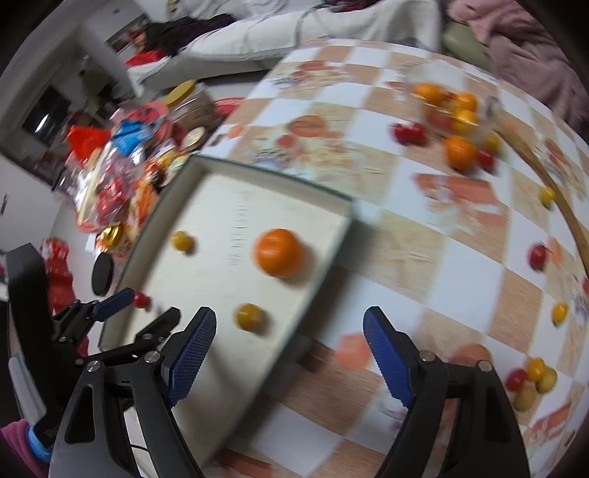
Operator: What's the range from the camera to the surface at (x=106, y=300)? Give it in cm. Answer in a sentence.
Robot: Relative to the camera, the surface at (x=106, y=300) sits at a depth of 16.6 cm.
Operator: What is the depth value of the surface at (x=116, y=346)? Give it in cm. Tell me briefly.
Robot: The camera depth at the surface at (x=116, y=346) is 22.8 cm.
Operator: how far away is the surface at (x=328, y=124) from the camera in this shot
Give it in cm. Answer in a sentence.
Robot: By my estimate, the surface at (x=328, y=124) is 23.2 cm from the camera.
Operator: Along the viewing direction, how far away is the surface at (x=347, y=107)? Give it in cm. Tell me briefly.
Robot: The camera depth at the surface at (x=347, y=107) is 23.4 cm.
